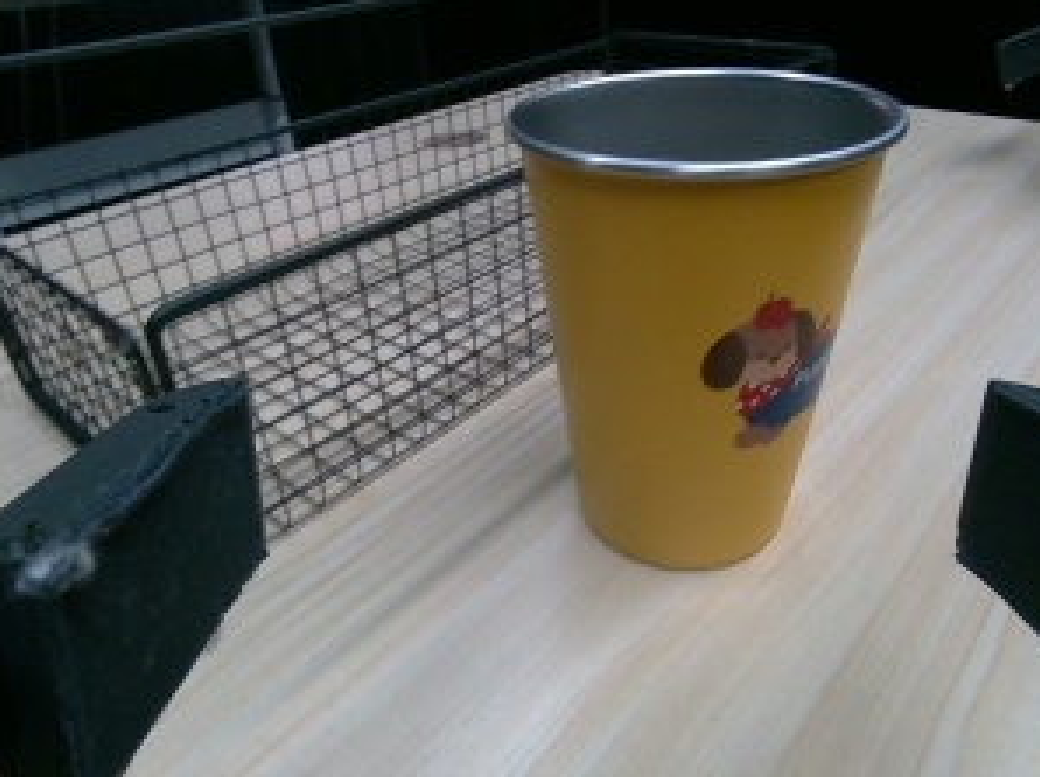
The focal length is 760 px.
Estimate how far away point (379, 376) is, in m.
0.290
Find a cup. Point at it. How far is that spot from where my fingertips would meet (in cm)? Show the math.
Where the fingertips would meet: at (607, 407), depth ≈ 11.4 cm
Cup: at (702, 313), depth ≈ 15.2 cm
Ahead = object depth - fingertip depth = 15.2 - 11.4 = 3.8 cm
Right of the fingertips ≈ 2.2 cm
Down from the fingertips ≈ -1.6 cm
Distance = √(ahead² + right² + down²) = √(3.8² + 2.2² + (-1.6)²) = 4.7 cm
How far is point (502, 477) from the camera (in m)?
0.239
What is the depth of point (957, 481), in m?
0.224
